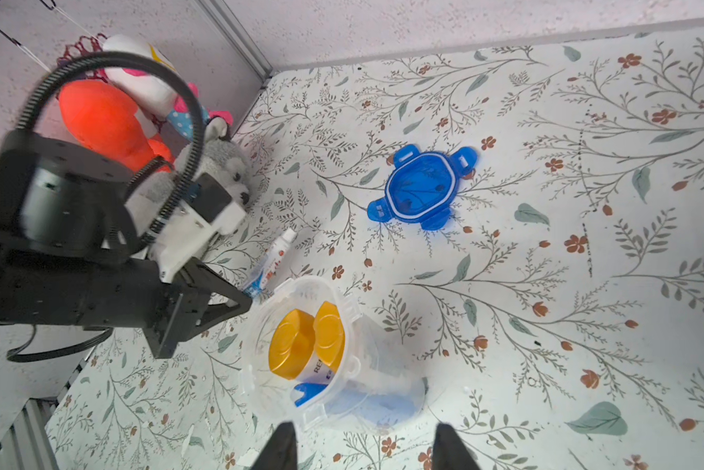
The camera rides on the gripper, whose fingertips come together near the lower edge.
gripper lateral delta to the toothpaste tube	13.3 centimeters to the left.
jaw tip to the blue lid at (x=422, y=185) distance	33.2 centimeters.
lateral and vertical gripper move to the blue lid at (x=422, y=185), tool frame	6.3 centimeters to the right; 3.3 centimeters down.
